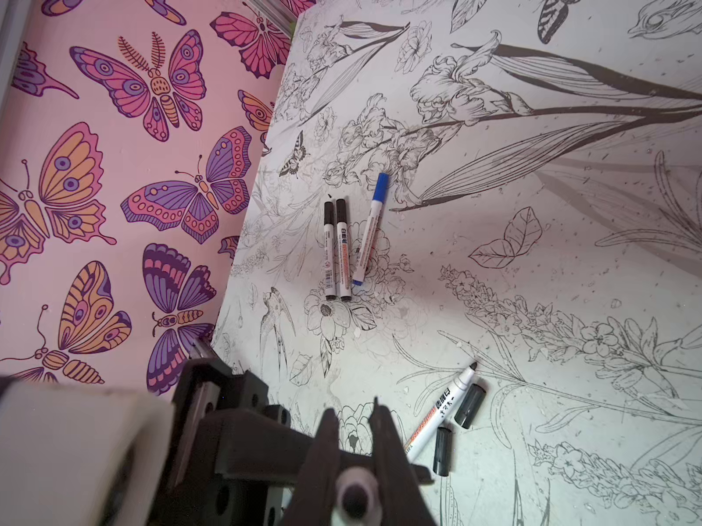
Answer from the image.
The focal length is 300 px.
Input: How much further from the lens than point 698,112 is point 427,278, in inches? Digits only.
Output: 4.7
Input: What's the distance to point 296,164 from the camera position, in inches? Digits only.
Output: 21.1
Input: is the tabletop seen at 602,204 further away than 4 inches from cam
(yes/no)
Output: Yes
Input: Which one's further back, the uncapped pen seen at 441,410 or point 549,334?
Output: uncapped pen seen at 441,410
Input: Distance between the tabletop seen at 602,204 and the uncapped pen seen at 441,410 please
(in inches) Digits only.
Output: 8.1
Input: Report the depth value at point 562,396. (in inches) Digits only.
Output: 8.8
